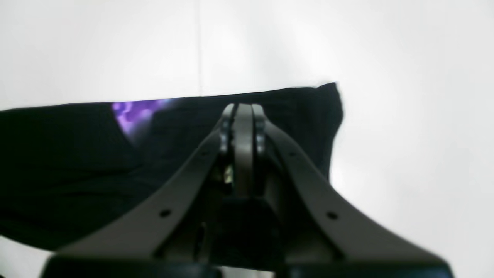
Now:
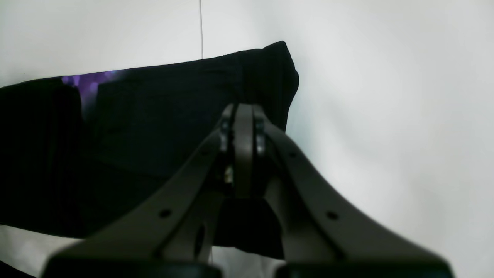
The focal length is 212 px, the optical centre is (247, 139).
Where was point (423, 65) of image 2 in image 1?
[395, 99]
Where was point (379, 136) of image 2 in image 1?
[359, 161]
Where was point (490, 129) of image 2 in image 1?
[455, 156]
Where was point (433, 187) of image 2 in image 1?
[408, 207]
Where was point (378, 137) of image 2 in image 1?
[358, 162]
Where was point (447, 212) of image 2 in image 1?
[421, 230]
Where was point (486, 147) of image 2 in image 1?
[452, 171]
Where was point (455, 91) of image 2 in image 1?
[424, 122]
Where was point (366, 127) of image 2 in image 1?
[347, 153]
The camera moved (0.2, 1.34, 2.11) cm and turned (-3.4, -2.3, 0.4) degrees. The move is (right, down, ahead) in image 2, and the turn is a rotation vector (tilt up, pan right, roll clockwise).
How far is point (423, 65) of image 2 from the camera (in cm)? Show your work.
In image 1: (395, 99)
Lens distortion: small
With the camera's turn undone = (395, 99) rotated by (3.4, 2.3, -0.4) degrees = (410, 83)
Parallax in y = 83 - 65 = 18 px
Pixels from centre = 83 - 139 = -56 px
Depth = (focal length × move down - pixels from centre × move ahead) / parallax = (212 × 1.34 - (-56) × 2.11) / 18 = (284.08 - (-118.16)) / 18 = 402.24 / 18 = 22.3 cm
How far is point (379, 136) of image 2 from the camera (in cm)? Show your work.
In image 1: (359, 161)
Lens distortion: small
With the camera's turn undone = (359, 161) rotated by (3.4, 2.3, -0.4) degrees = (370, 148)
Parallax in y = 148 - 136 = 12 px
Pixels from centre = 148 - 139 = 9 px
Depth = (focal length × move down - pixels from centre × move ahead) / parallax = (212 × 1.34 - 9 × 2.11) / 12 = (284.08 - 18.99) / 12 = 265.09 / 12 = 22.1 cm
